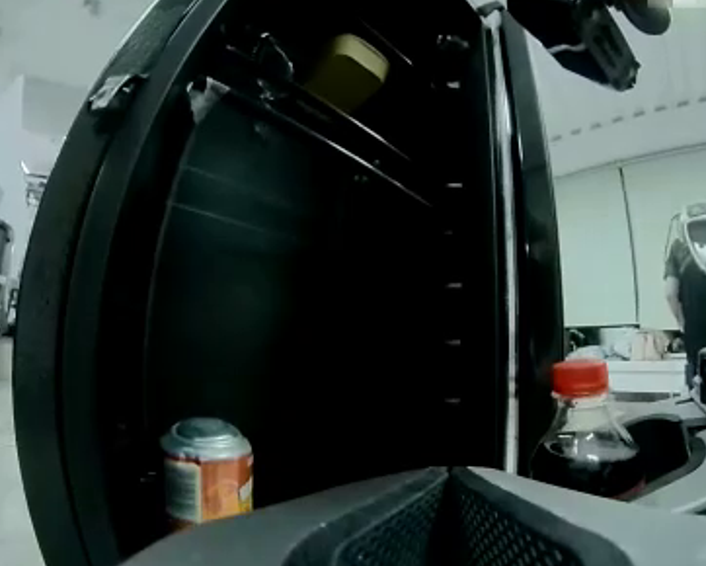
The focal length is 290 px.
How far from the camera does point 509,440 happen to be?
0.27 metres

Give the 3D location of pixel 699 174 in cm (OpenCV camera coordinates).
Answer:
(327.1, -128.8, 157.3)

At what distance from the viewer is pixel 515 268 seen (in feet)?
1.01

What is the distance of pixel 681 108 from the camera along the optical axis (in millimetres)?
1593

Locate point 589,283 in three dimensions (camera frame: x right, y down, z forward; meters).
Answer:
(2.470, -0.054, 2.457)

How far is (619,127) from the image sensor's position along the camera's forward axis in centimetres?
218.0

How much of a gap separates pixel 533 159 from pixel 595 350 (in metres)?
3.00

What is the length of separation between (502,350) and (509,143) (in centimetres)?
28.2

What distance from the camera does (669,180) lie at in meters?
1.84

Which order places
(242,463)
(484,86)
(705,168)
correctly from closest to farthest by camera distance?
1. (242,463)
2. (484,86)
3. (705,168)

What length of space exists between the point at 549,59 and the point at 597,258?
2.07 m

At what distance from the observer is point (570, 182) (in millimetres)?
2804

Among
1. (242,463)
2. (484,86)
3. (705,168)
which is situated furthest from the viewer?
(705,168)

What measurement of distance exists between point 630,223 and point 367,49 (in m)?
3.30

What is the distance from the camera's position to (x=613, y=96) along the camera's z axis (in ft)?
6.33

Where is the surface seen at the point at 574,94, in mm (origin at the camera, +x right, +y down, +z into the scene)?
(1971, -1963, 2115)

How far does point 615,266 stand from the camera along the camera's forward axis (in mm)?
2250

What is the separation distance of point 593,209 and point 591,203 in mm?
81

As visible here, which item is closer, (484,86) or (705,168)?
(484,86)

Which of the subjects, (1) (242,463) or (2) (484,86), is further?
(2) (484,86)

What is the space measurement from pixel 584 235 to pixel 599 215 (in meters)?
0.29

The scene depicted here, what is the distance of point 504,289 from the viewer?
0.999ft
